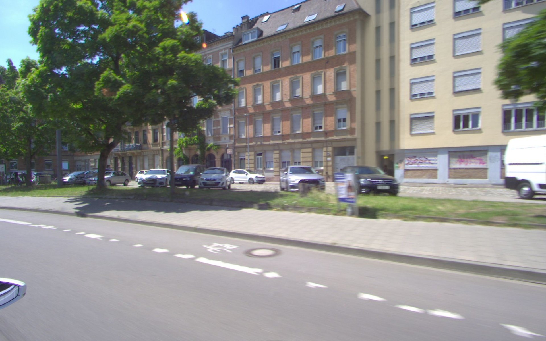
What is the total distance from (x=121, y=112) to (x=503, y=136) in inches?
988

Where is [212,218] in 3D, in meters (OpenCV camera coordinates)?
(-1.92, 1.30, 8.84)

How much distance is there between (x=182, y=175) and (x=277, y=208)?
11708 millimetres

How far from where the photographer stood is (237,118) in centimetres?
3222

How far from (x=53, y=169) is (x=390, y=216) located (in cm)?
6268

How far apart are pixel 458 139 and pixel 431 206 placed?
614 inches

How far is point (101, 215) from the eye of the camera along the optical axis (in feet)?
34.2

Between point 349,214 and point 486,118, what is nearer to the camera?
point 349,214

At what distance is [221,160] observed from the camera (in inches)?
1341

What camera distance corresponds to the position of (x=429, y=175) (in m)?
22.2

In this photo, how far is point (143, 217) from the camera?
9.53 metres

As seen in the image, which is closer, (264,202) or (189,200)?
(264,202)

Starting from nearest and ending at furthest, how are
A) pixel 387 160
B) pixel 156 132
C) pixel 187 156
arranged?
pixel 387 160 < pixel 187 156 < pixel 156 132

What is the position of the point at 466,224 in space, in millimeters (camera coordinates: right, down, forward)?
(4627, 1123, 6694)

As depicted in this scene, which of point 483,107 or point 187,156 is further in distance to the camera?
point 187,156

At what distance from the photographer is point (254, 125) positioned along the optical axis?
31121mm

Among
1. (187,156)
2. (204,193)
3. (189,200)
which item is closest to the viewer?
(189,200)

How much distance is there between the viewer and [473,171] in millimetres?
20736

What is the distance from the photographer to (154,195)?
14.0m

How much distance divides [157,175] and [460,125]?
26.4m

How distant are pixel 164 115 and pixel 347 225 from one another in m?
12.6

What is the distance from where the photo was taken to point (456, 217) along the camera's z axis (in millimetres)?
7015

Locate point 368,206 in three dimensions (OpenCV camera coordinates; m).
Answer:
(2.87, 0.89, 8.42)
